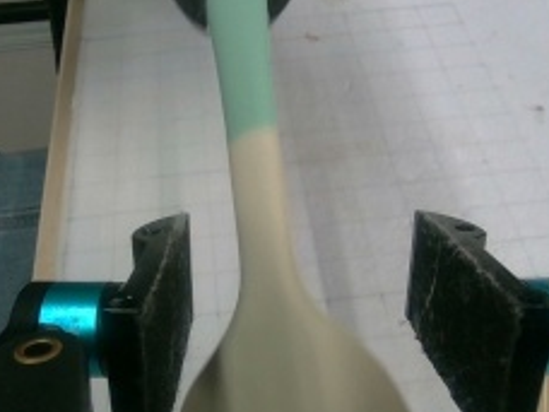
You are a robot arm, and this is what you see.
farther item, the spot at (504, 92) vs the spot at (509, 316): the spot at (504, 92)
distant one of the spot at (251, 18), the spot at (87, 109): the spot at (87, 109)
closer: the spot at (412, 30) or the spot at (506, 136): the spot at (506, 136)
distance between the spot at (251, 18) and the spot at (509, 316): 94 millimetres
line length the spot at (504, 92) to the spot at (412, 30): 71 millimetres
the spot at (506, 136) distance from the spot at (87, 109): 231 millimetres
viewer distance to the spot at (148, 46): 329 millimetres
